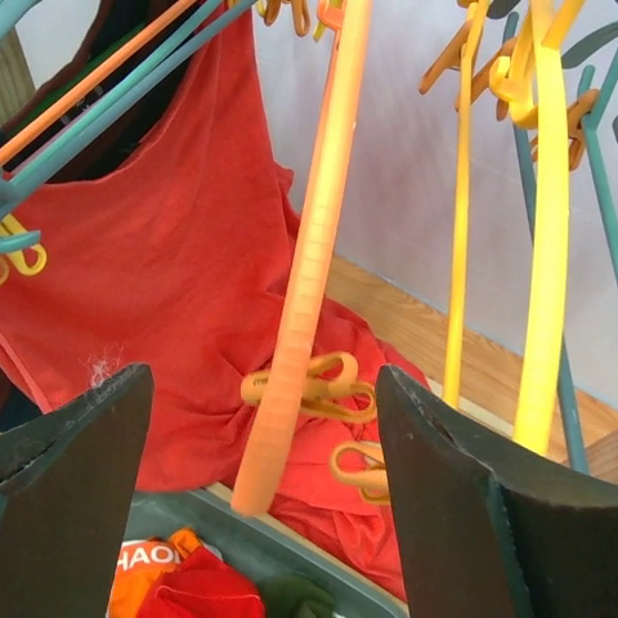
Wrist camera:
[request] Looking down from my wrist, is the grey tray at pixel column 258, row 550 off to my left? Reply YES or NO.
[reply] YES.
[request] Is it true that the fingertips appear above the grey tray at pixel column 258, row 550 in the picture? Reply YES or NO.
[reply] YES.
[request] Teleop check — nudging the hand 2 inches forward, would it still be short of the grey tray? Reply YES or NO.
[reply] YES.
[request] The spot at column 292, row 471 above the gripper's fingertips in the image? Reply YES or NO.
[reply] NO.
